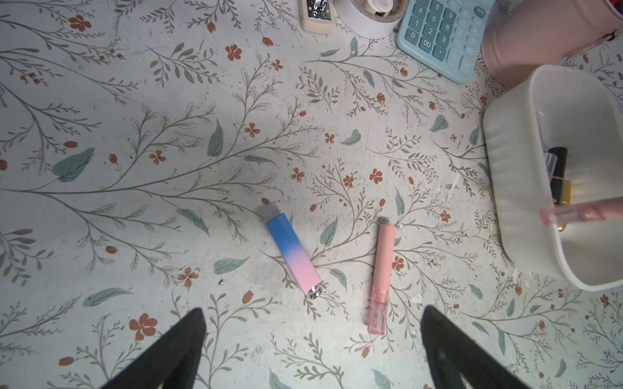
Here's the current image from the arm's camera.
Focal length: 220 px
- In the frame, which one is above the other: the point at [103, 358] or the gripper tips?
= The gripper tips
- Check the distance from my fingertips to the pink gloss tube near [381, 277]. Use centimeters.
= 15.4
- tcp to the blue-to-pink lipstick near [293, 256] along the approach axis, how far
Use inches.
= 3.5
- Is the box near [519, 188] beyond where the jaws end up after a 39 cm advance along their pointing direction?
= No
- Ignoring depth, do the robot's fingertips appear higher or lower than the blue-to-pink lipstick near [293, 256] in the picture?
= Lower
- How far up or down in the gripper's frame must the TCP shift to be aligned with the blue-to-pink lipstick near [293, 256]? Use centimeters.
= down: 4.6
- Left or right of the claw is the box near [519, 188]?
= right
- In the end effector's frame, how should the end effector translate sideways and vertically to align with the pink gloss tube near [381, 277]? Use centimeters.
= right: 7.3 / down: 8.7
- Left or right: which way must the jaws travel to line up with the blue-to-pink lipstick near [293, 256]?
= left
